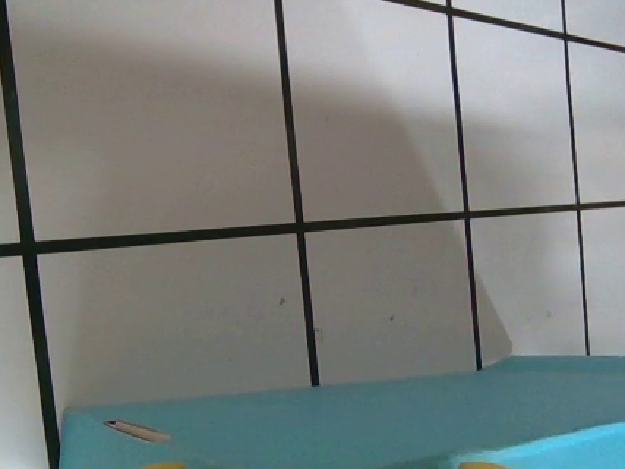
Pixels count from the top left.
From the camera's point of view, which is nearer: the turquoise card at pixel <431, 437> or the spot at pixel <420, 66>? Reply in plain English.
The turquoise card at pixel <431, 437> is closest.

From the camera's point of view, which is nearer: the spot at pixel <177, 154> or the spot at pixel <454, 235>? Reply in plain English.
The spot at pixel <177, 154> is closest.

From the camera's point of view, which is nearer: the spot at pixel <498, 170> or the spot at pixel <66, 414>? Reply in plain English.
The spot at pixel <66, 414> is closest.

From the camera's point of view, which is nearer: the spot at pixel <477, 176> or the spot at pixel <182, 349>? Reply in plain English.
The spot at pixel <182, 349> is closest.

